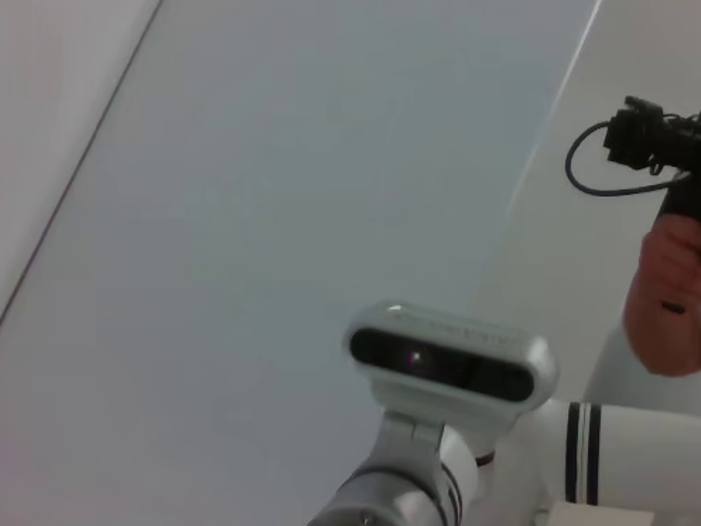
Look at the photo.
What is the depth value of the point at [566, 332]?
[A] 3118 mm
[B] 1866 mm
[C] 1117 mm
[B]
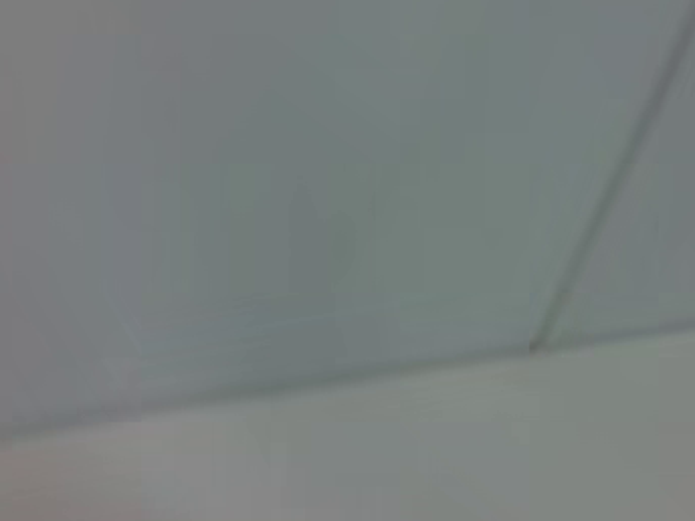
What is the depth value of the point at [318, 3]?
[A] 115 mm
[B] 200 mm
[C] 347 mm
[C]
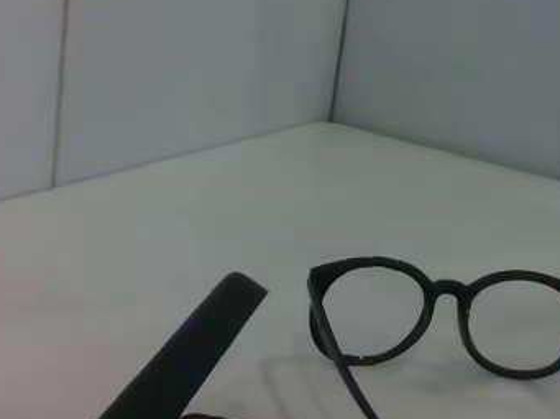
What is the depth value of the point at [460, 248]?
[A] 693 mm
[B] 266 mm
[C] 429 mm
[A]
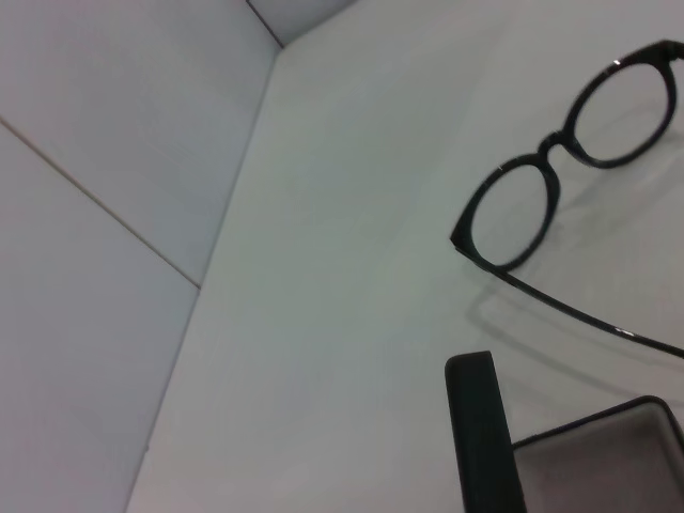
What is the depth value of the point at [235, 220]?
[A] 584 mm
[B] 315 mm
[A]
